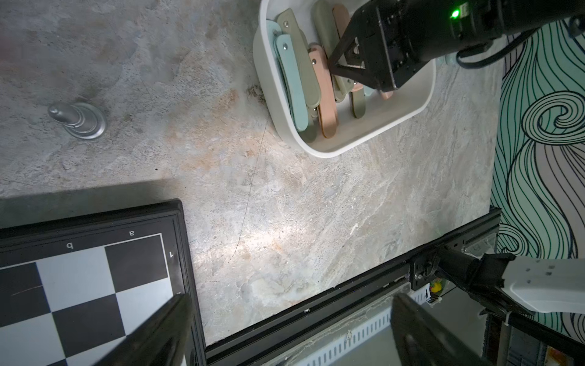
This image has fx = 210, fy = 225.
Question: What's the image-vertical offset of the small silver chess pawn at (82, 118) from the gripper's line in the wrist camera?
Answer: Up: 61 mm.

Question: Whether the small silver chess pawn at (82, 118) is to the gripper's right. Return a boolean.
Answer: False

Question: Depth of the small silver chess pawn at (82, 118) from the viewer?
Answer: Around 155 mm.

